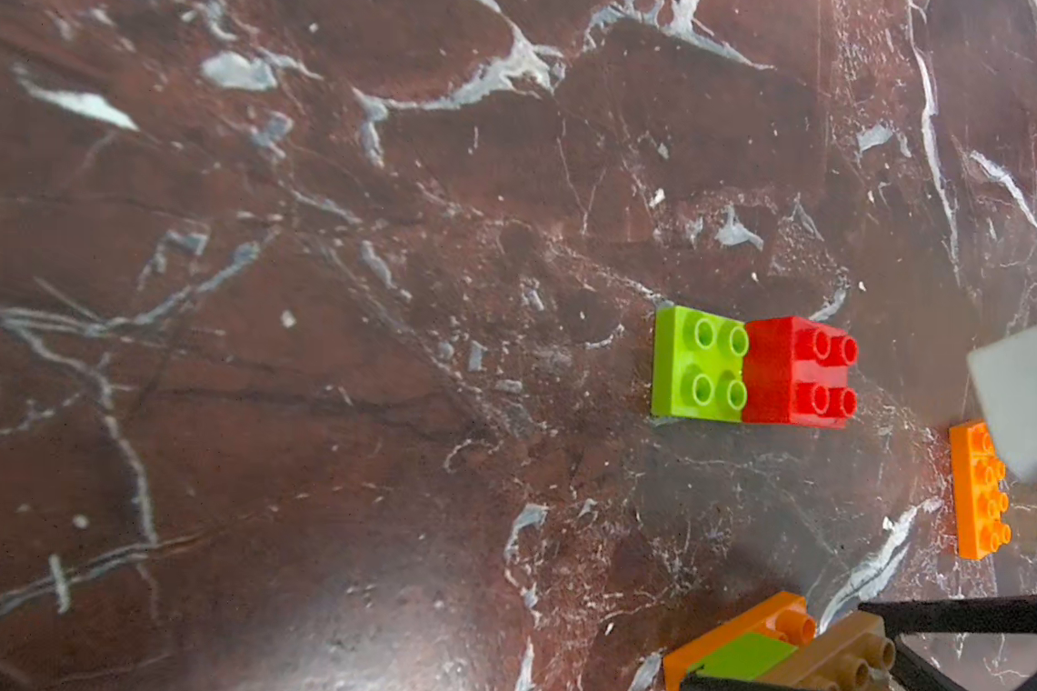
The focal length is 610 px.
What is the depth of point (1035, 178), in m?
0.41
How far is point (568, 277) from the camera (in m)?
0.17
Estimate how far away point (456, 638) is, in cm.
15.0
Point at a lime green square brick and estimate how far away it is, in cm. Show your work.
Location: (702, 343)
Opposite edges: (698, 417), (704, 313)
Apparent size = √((704 - 698)² + (417 - 313)²) = 104 px
Physical size ≈ 3.0 cm
Distance from the camera = focal length · physical size / apparent size = 610 · 3.0 / 104 = 17.6 cm
